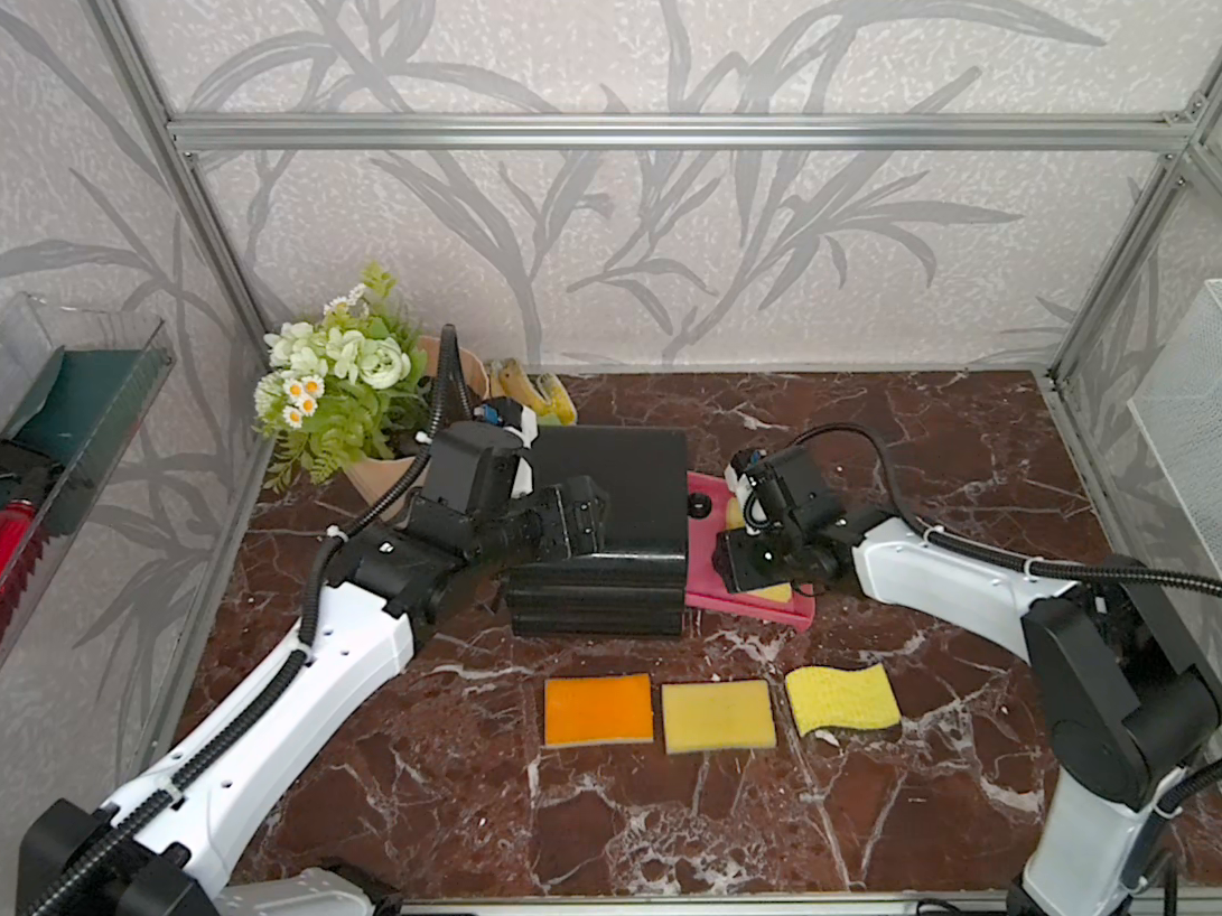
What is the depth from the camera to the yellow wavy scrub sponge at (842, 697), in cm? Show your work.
Edge pixels: (792, 702), (892, 692)
Physical span ≈ 11.0 cm
Span in pixels = √((892 - 792)² + (702 - 692)²) = 100 px
Focal length ≈ 820 px
Distance from the camera = focal length × physical span / span in pixels = 820 × 11.0 / 100 = 90.2 cm
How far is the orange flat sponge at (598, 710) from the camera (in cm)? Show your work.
Edge pixels: (545, 712), (650, 707)
Physical span ≈ 11.4 cm
Span in pixels = √((650 - 545)² + (712 - 707)²) = 105 px
Distance from the camera = focal length × physical span / span in pixels = 820 × 11.4 / 105 = 89.0 cm
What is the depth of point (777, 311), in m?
1.200
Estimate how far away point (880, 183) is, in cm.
104.5
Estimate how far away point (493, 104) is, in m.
0.957
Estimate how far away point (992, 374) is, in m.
1.236
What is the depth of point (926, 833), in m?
0.825
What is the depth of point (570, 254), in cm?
112.3
